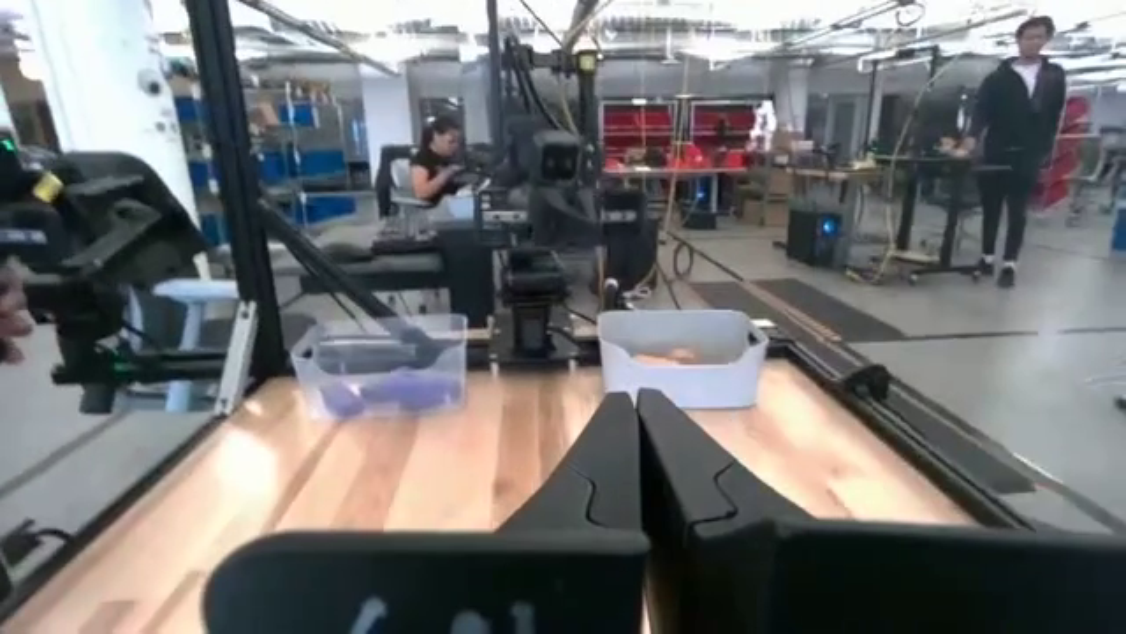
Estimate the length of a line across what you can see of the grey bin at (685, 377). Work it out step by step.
True size ~ 18.9 cm
Edges: (600, 357), (763, 360)
Apparent size = sqrt((763 - 600)**2 + (360 - 357)**2) = 163 px
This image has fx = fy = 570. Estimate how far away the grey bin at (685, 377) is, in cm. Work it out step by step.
Depth = focal length * true size / apparent size = 570 * 18.9 / 163 = 66.1 cm
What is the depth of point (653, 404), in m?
0.099
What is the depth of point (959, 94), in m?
4.431
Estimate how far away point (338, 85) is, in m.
4.281
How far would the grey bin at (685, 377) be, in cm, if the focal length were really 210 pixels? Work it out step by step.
Depth = focal length * true size / apparent size = 210 * 18.9 / 163 = 24.3 cm
